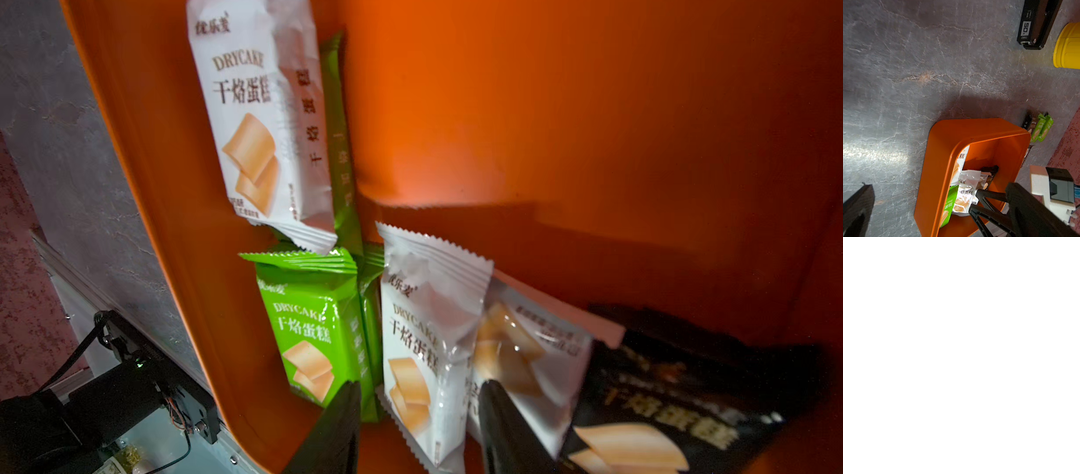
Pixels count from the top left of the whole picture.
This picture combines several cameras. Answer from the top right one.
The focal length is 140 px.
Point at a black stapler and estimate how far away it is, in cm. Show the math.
Position in the image: (1038, 18)
Endpoints: (1022, 8), (1054, 21)
Apparent span = √((1054 - 1022)² + (21 - 8)²) = 35 px
True span ≈ 5.2 cm
Distance from the camera = focal length × true span / apparent span = 140 × 5.2 / 35 = 20.8 cm
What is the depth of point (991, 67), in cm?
22.5
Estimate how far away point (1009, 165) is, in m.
0.292
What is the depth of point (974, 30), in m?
0.185
